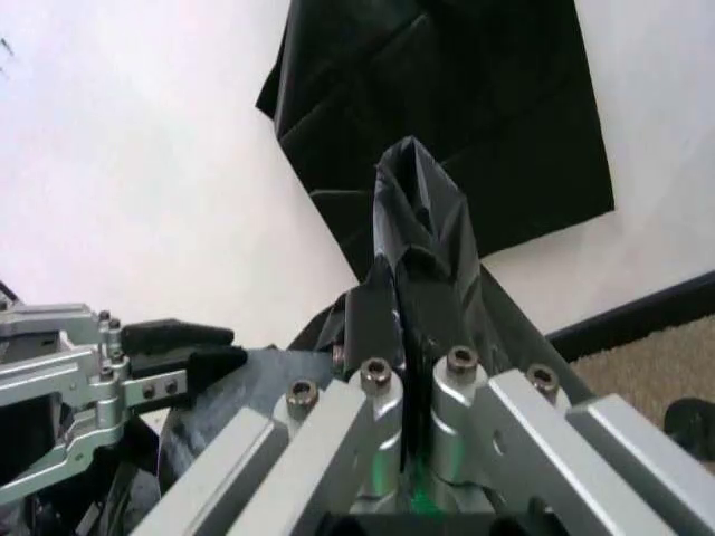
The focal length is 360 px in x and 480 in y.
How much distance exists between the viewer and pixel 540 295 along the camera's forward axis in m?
0.515

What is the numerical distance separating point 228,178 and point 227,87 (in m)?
0.093

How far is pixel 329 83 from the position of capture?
1.316 feet

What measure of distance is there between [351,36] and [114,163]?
0.374m

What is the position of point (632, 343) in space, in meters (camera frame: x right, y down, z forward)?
(0.398, 0.079, 0.514)

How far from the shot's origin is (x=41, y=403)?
16.7 cm

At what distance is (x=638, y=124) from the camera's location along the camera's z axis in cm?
40.1

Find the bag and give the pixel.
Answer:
(425, 223)

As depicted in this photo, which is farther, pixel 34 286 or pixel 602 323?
pixel 34 286

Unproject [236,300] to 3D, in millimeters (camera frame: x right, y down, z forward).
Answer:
(-196, 38, 601)

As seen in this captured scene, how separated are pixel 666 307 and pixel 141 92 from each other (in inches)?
28.74

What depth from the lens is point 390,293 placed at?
11.8 cm

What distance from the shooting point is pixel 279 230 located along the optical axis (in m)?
0.531

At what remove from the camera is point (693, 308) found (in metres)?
0.482

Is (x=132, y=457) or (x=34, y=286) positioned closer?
(x=34, y=286)

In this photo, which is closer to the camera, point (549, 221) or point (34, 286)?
point (549, 221)

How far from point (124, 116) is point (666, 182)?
683 mm

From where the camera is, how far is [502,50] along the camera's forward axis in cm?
36.0
